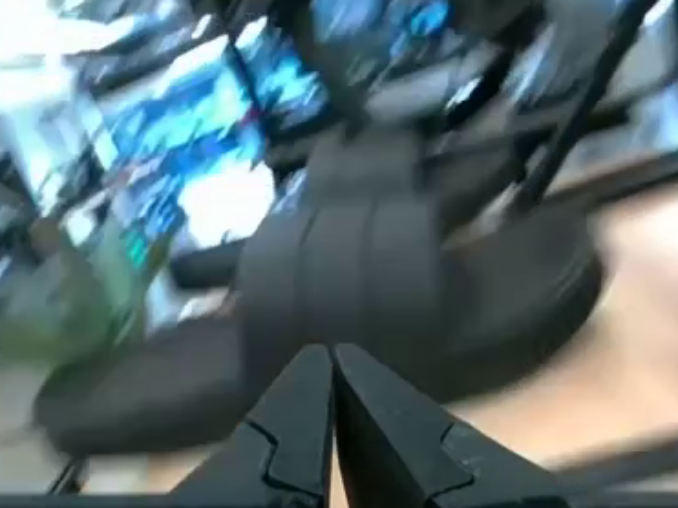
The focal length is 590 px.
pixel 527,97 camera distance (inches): 41.4
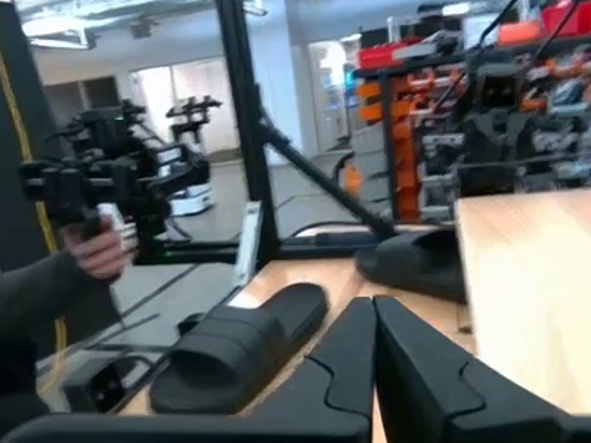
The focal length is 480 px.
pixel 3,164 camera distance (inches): 92.3
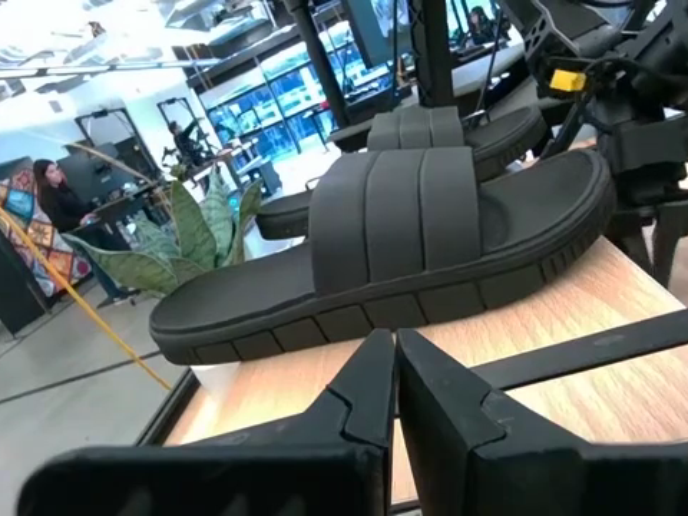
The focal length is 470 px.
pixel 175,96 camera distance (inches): 178.1
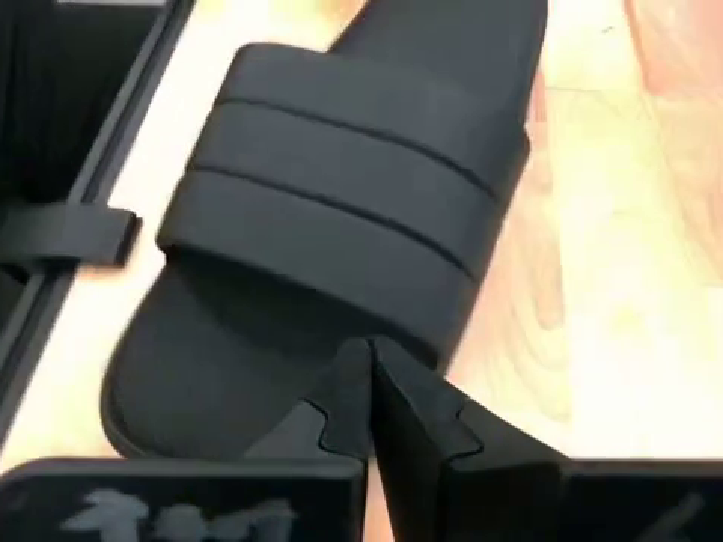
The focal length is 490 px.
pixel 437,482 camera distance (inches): 2.4
